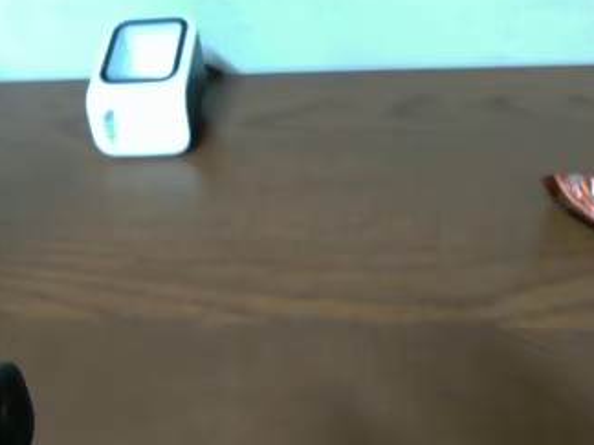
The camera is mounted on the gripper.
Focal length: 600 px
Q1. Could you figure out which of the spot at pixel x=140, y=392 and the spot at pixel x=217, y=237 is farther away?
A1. spot at pixel x=217, y=237

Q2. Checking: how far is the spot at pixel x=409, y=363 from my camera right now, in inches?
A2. 13.3

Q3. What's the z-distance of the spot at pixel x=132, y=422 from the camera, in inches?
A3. 12.9

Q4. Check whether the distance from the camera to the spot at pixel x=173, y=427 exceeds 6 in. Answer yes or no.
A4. Yes.

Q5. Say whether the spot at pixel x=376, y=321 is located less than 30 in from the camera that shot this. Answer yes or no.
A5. Yes.

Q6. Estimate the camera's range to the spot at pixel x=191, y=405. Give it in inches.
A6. 13.1

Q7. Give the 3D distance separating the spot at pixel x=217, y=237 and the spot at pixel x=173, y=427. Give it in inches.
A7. 6.0

